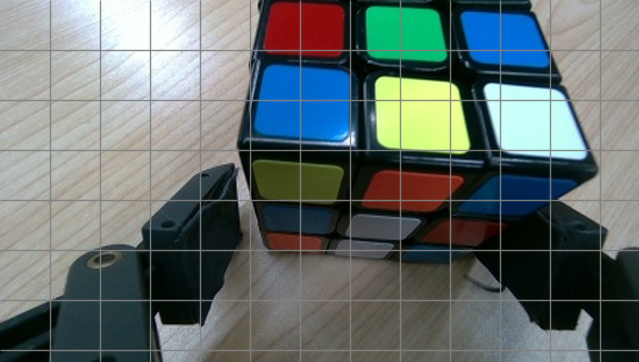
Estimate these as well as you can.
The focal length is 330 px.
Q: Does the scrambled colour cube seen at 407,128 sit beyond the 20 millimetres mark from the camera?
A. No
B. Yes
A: B
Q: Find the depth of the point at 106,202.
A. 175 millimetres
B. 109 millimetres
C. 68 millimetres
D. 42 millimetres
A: B
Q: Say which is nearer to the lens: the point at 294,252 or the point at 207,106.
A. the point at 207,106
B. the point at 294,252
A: B
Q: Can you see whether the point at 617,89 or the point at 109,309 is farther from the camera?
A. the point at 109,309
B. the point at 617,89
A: B
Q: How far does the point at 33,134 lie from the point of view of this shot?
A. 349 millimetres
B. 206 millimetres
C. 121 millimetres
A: C
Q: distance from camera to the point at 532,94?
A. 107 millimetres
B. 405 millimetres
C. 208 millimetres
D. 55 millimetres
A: D
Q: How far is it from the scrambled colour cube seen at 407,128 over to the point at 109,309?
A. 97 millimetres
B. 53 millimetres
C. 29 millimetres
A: B
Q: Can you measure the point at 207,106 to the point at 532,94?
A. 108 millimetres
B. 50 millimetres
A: A
